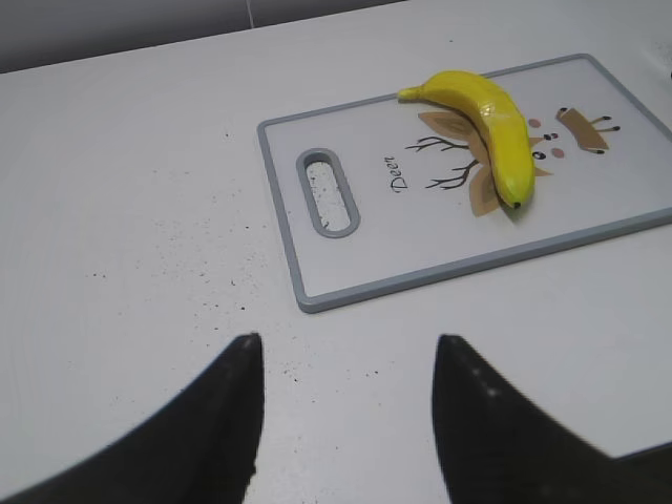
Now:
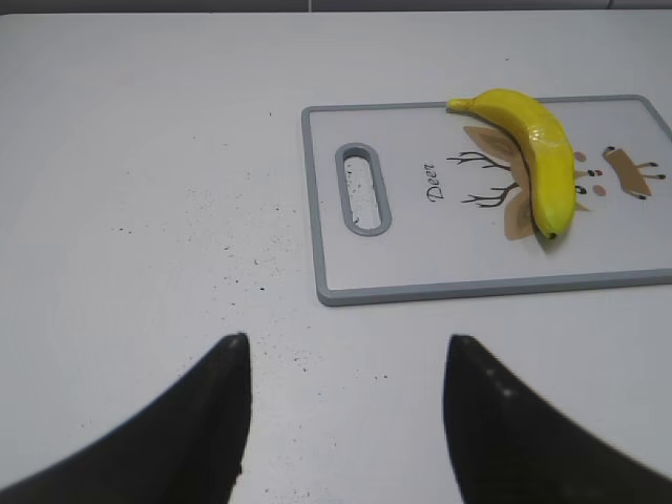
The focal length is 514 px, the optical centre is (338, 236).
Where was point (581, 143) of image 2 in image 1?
[532, 111]
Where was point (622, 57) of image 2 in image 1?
[562, 18]
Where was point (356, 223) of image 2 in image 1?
[326, 226]
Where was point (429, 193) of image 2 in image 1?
[393, 185]
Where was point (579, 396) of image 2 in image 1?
[567, 357]
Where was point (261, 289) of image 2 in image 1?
[242, 308]
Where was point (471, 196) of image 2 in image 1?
[435, 181]
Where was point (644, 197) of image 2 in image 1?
[602, 152]
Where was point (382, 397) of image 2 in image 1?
[376, 393]
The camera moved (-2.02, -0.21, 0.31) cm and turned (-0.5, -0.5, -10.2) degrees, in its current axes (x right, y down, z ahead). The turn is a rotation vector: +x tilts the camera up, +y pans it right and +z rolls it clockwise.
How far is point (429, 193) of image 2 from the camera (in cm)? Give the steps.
Same point in image 1: (393, 185)
Lens distortion: small
Corrected for the turn = (393, 185) rotated by (0.5, 0.5, 10.2) degrees = (406, 191)
Shift in x = 406 − 429 = -23 px
Pixels from centre = 406 − 338 = 68 px
Depth = (focal length × move right − pixels from centre × move ahead) ÷ shift = (514 × (-2.02) − 68 × 0.31) ÷ (-23) = (-1038.28 − 21.08) ÷ (-23) = -1059.36 ÷ (-23) = 46.1 cm
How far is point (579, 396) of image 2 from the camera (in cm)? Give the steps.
Same point in image 1: (567, 357)
Lens distortion: small
Corrected for the turn = (567, 357) rotated by (0.5, 0.5, 10.2) degrees = (547, 392)
Shift in x = 547 − 579 = -32 px
Pixels from centre = 547 − 338 = 209 px
Depth = (focal length × move right − pixels from centre × move ahead) ÷ shift = (514 × (-2.02) − 209 × 0.31) ÷ (-32) = (-1038.28 − 64.79) ÷ (-32) = -1103.07 ÷ (-32) = 34.5 cm
